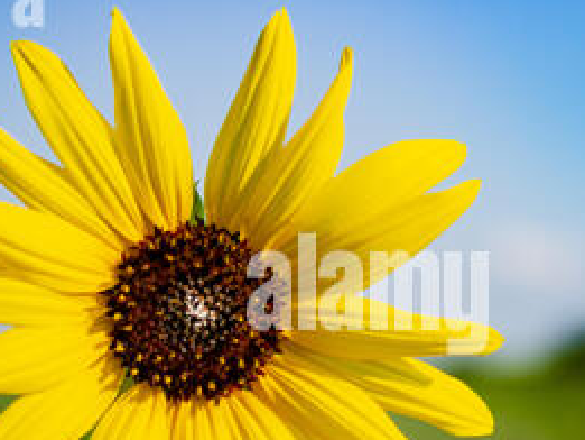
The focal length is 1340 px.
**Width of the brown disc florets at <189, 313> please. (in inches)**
Close to 1.1 inches.

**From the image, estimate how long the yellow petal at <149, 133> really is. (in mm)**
I make the yellow petal at <149, 133> about 34 millimetres.

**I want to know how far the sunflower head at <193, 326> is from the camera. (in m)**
The camera is 0.221 metres from the sunflower head at <193, 326>.

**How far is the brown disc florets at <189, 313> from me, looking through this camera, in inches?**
8.7 inches or so.

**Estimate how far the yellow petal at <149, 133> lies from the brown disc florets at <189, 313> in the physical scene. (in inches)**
I get 1.3 inches.

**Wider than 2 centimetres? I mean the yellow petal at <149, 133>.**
no

